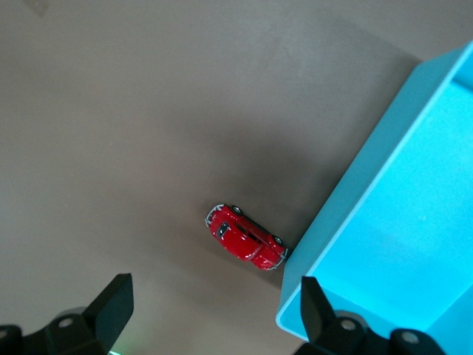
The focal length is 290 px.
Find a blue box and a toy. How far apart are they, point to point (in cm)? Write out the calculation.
Blue box: at (386, 247), depth ≈ 37.3 cm
Toy: at (237, 232), depth ≈ 35.9 cm
Gap across the image ≈ 19.7 cm
Depth gap = 37.3 − 35.9 = 1.4 cm
Distance = √(gap across the image² + depth gap²) = √(19.7² + 1.4²) = 19.7 cm
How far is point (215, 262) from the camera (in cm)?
41.9
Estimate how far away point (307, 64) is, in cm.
32.2
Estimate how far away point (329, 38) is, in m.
0.31
